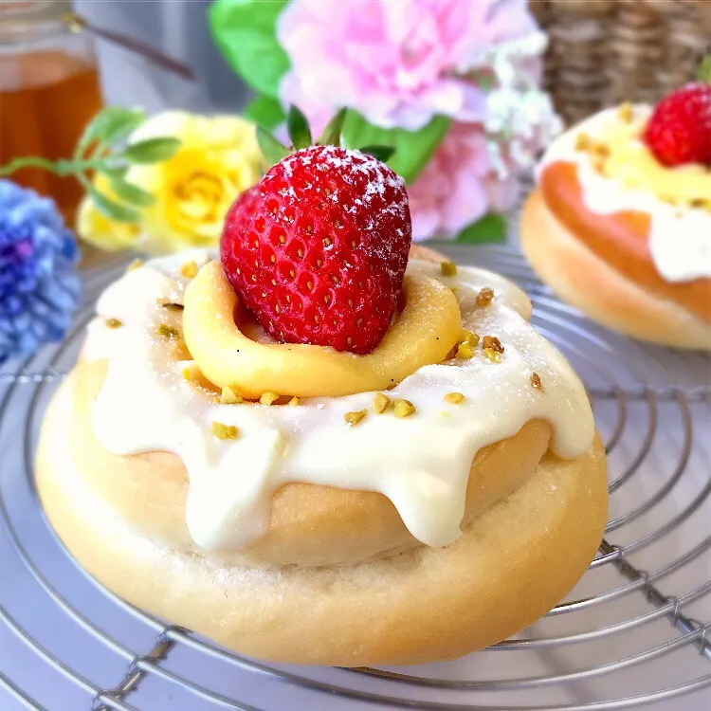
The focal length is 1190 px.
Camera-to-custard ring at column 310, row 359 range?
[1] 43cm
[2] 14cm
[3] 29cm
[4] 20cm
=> 4
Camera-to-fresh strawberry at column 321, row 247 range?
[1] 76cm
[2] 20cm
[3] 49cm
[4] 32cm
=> 2
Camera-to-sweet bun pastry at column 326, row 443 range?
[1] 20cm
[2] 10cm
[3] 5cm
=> 1
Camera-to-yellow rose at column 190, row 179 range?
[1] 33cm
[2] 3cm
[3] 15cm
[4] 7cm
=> 1
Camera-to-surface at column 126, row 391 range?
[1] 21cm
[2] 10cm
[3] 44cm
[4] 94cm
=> 1
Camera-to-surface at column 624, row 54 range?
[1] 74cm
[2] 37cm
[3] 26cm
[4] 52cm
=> 2
